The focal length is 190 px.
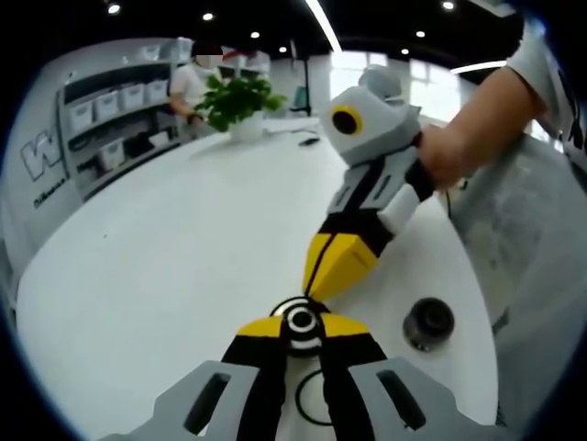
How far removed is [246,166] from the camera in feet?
1.48

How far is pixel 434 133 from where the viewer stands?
0.14 m

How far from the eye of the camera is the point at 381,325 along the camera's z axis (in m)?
0.13

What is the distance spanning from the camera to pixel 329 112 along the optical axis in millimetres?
143

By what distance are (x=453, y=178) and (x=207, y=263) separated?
0.28 m

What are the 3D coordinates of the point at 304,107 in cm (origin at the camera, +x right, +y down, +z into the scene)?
(5.9, -123.7, 177.9)

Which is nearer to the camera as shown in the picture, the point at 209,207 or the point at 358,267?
the point at 358,267

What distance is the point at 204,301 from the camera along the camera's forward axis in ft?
0.50

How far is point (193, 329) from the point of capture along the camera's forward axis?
128mm

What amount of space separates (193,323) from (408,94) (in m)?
5.23

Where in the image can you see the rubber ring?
(301, 301)

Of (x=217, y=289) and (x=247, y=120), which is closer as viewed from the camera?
(x=217, y=289)

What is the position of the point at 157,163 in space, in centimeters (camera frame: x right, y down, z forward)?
(-66.2, -29.0, 70.0)

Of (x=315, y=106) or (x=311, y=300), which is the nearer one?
(x=311, y=300)

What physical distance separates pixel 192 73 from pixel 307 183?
1576 millimetres

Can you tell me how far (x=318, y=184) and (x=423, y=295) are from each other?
0.25 metres

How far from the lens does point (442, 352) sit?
9.7 centimetres

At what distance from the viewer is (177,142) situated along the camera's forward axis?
6.240ft
